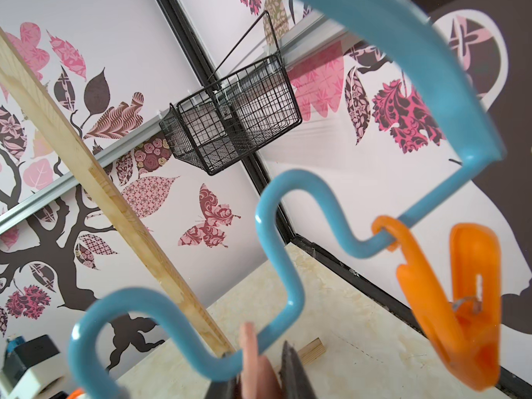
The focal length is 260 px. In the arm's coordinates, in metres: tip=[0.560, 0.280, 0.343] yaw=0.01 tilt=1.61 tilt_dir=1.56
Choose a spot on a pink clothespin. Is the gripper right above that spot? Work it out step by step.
Pink clothespin: pixel (251, 356)
Spot straight below the gripper: (258, 365)
Gap right in the image ≈ 0.006 m, after correcting for the viewing angle (in raw pixels, the point is left of the landing spot)
Gap up in the image ≈ -0.012 m, after correcting for the viewing angle (in raw pixels, the point is above the landing spot)
Image right, in the arm's axes = (cos(yaw), sin(yaw)) = (cos(0.01), sin(0.01)) = (1.000, 0.010)
Image up, in the arm's axes = (-sin(yaw), cos(yaw)) = (-0.010, 1.000)
Move = gap right * image right + gap up * image up = 0.006 * (1.000, 0.010) + (-0.012) * (-0.010, 1.000) = (0.006, -0.012) m
New position = tip + move = (0.560, 0.280) + (0.006, -0.012) = (0.566, 0.268) m
Length of the move = sqrt(0.006^2 + (-0.012)^2) = 0.013 m
Lined up (within 0.02 m)? 0.013 < 0.02, so yes
